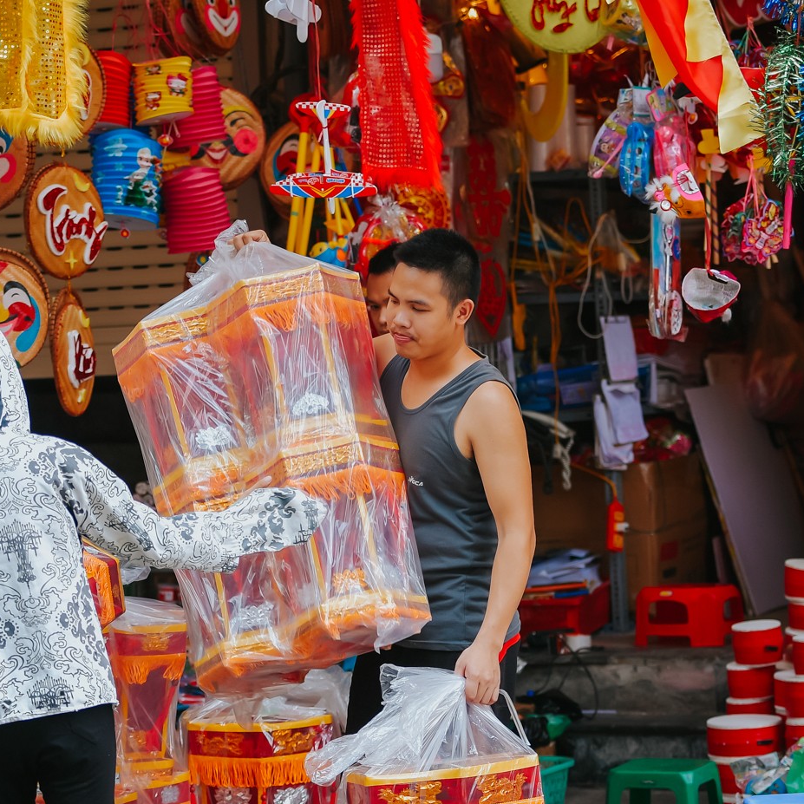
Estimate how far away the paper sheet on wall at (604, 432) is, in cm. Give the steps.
Opposite edges: (601, 395), (605, 468)
Physical size ≈ 32.8 cm
Apparent size = √((605 - 601)² + (468 - 395)²) = 73 px
Focal length ≈ 1660 px
Depth = focal length · physical size / apparent size = 1660 · 32.8 / 73 = 745.9 cm
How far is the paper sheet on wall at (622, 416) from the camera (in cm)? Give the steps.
Opposite edges: (617, 382), (630, 443)
Physical size ≈ 27.8 cm
Apparent size = √((630 - 617)² + (443 - 382)²) = 62 px
Depth = focal length · physical size / apparent size = 1660 · 27.8 / 62 = 744.3 cm
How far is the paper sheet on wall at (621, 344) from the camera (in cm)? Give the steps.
Opposite edges: (615, 315), (624, 381)
Physical size ≈ 29.7 cm
Apparent size = √((624 - 615)² + (381 - 315)²) = 67 px
Depth = focal length · physical size / apparent size = 1660 · 29.7 / 67 = 735.9 cm
